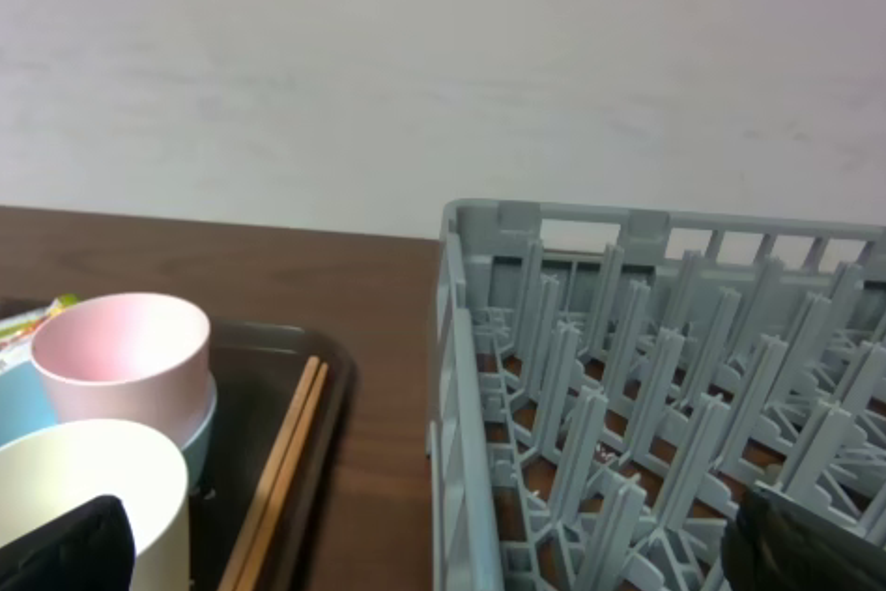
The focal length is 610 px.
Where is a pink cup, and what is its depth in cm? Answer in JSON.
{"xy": [118, 354], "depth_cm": 30.1}
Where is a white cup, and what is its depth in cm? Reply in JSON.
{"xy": [101, 457], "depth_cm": 23.0}
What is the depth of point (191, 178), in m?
0.598
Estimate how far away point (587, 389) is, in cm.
26.4
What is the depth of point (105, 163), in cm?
59.5
